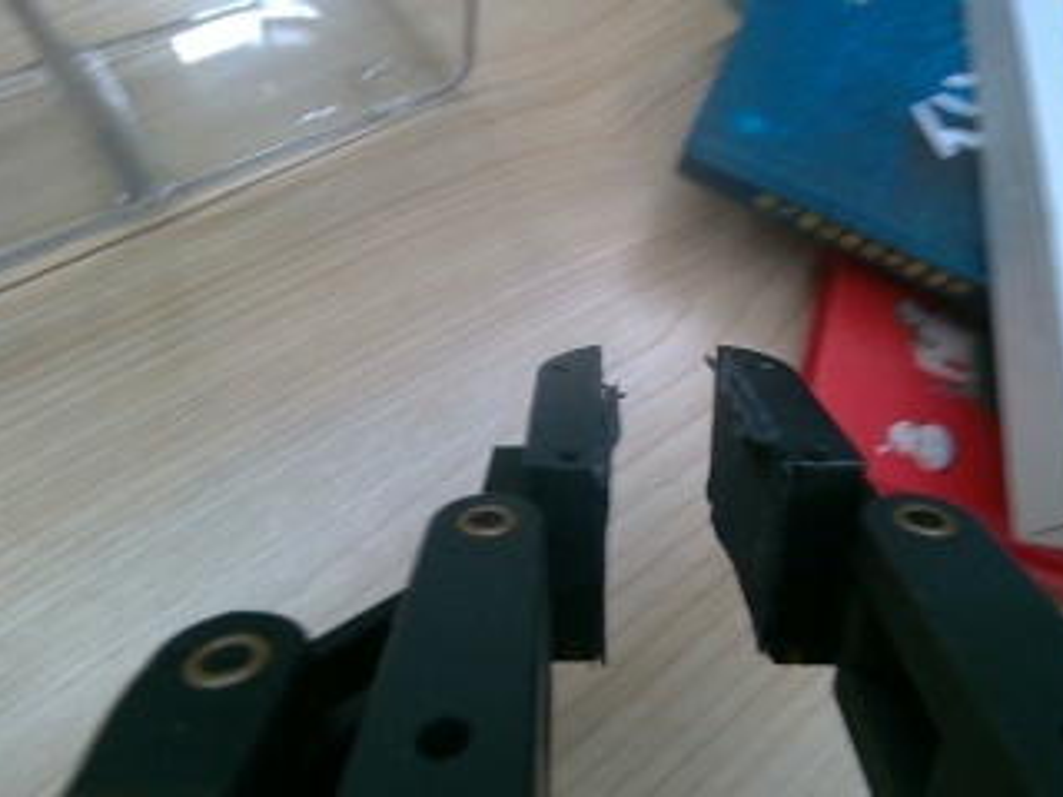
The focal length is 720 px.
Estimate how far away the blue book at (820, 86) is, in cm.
15.7
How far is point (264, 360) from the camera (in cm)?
14.7
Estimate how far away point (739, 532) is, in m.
0.092
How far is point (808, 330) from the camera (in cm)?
16.8
